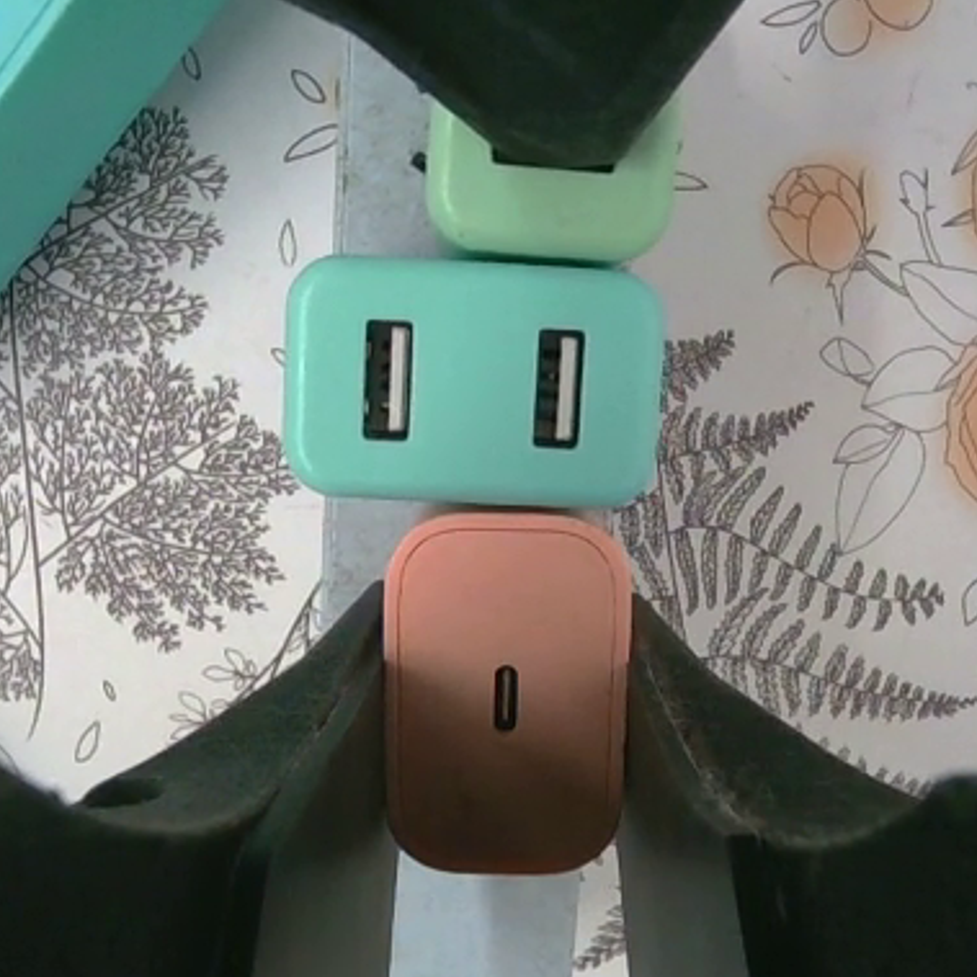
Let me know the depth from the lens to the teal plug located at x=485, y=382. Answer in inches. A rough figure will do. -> 4 in
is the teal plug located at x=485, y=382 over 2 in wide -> no
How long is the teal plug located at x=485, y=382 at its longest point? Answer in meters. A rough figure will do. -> 0.04 m
